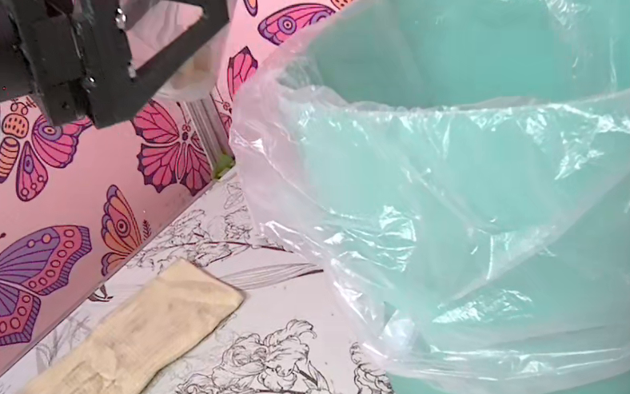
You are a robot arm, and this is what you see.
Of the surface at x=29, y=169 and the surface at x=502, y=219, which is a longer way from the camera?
surface at x=29, y=169
